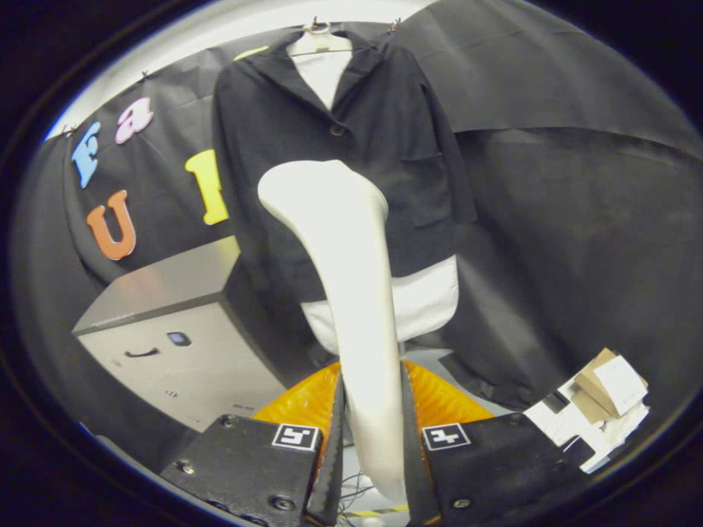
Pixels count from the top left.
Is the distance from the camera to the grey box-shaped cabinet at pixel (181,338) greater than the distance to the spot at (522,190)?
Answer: No.
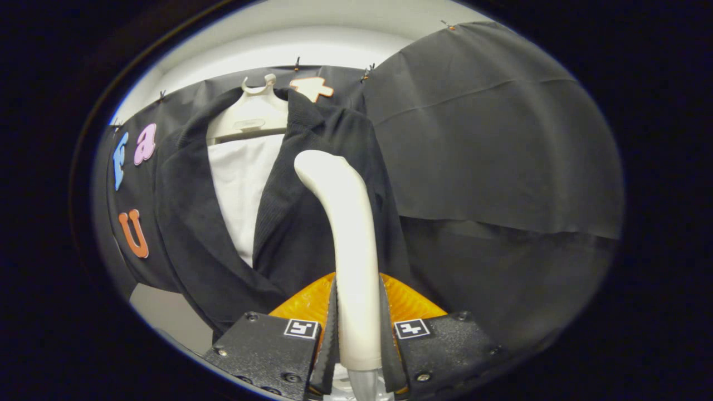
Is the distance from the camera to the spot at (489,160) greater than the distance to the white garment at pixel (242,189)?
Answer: Yes.
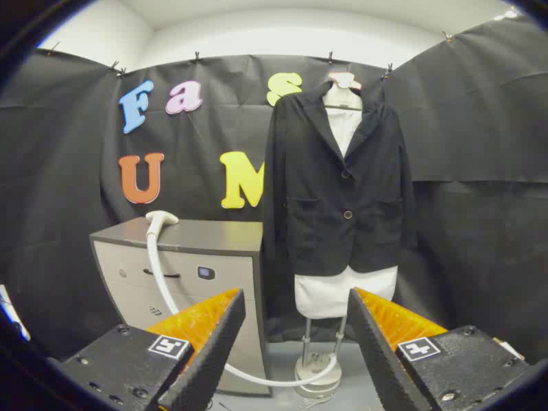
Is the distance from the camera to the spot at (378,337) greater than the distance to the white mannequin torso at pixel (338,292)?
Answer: No.
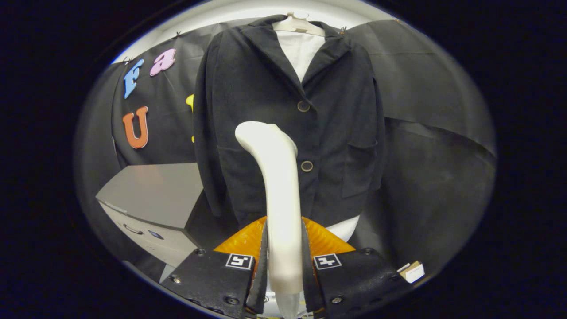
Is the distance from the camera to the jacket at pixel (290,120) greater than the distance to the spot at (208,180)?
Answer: No.
